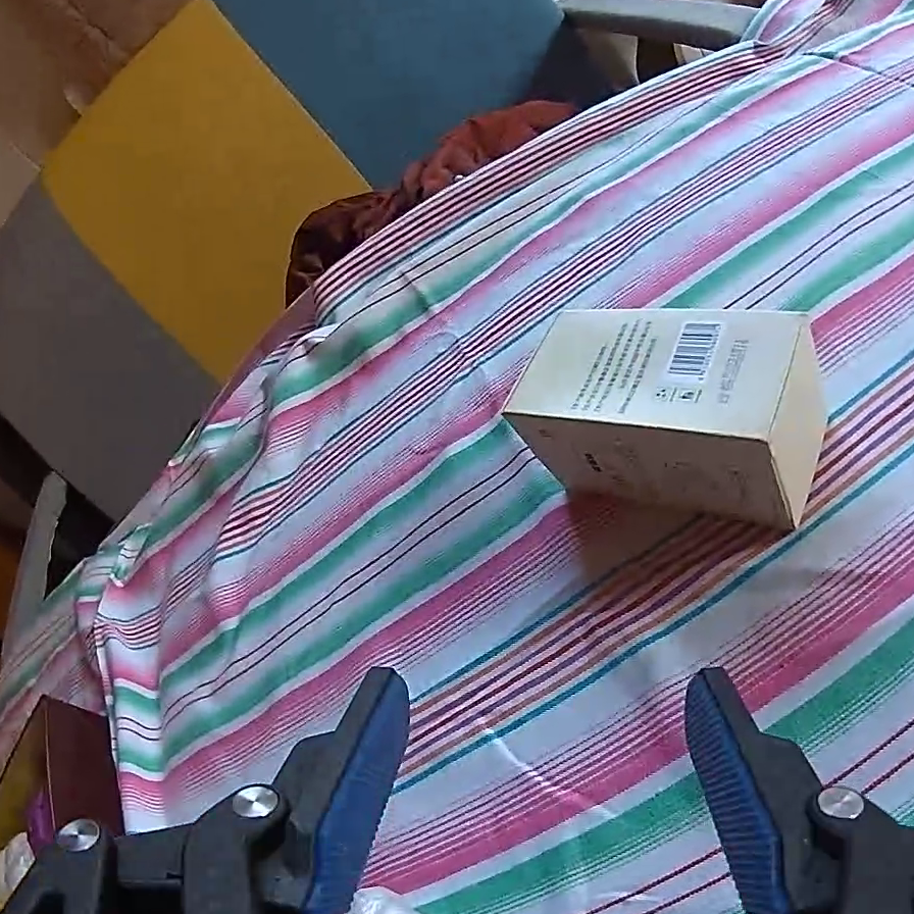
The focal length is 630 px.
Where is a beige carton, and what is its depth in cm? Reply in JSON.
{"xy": [680, 409], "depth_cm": 17.9}
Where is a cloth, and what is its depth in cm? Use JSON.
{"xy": [341, 224], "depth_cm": 56.7}
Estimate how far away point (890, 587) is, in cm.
17.0
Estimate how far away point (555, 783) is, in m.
0.192
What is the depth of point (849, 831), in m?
0.067
